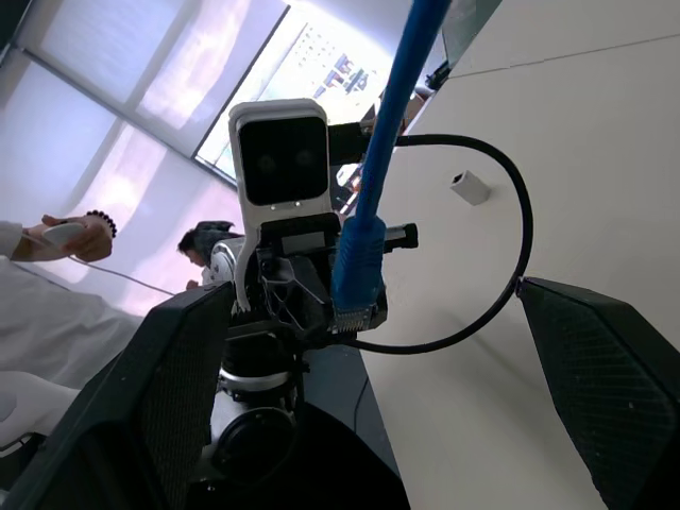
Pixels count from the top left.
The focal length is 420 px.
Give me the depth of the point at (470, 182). 40.1 centimetres
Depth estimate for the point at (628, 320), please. 7.3 centimetres
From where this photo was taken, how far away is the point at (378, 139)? 7.6 centimetres
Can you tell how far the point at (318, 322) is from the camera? 14.6 centimetres
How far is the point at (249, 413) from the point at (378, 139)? 26.0 centimetres
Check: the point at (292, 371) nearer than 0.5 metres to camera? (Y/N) Y
